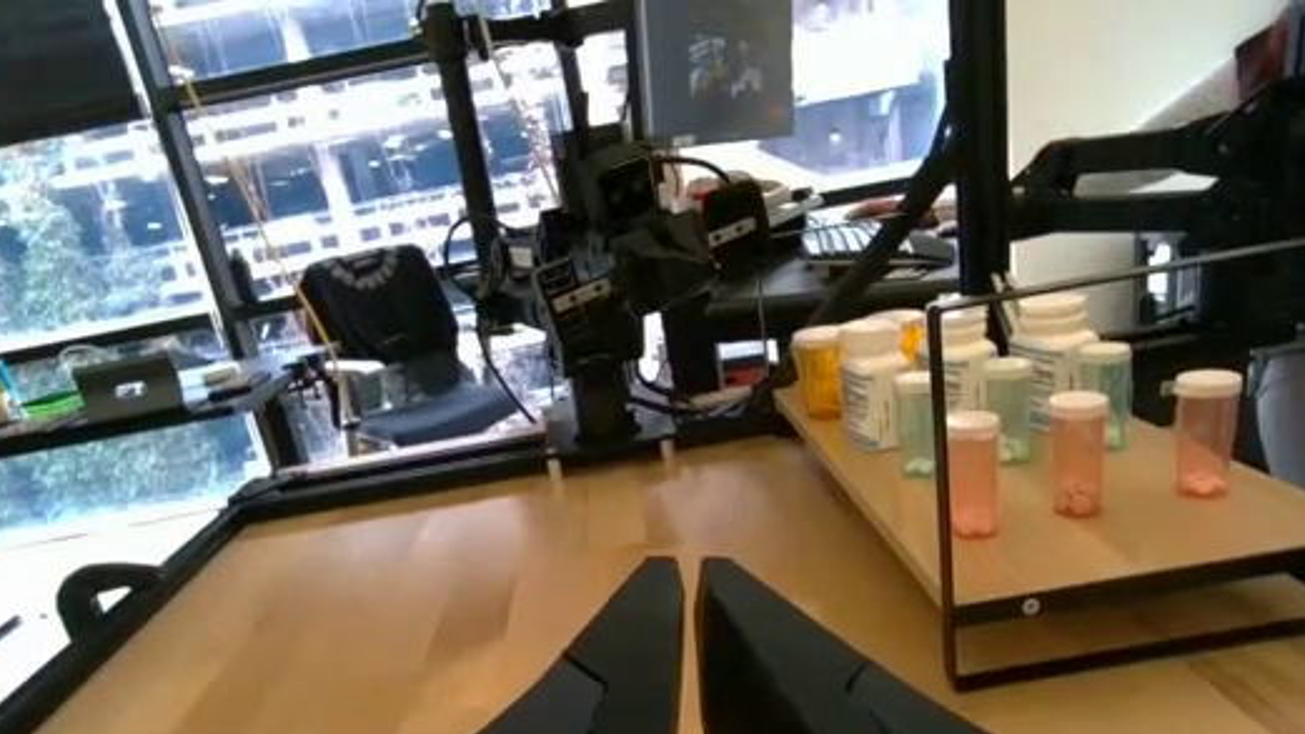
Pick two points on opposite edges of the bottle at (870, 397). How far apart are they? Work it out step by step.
True span ≈ 8.5 cm
Edge pixels: (868, 449), (875, 322)
Apparent span = √((875 − 868)² + (449 − 322)²) = 127 px
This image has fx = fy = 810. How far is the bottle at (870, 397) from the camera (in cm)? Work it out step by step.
Distance = focal length × true span / apparent span = 810 × 8.5 / 127 = 54.2 cm
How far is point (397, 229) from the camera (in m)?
3.25
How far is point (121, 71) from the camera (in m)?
2.98
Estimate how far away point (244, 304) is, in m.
3.25
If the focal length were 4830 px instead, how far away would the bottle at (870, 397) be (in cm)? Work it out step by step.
Distance = focal length × true span / apparent span = 4830 × 8.5 / 127 = 323.3 cm
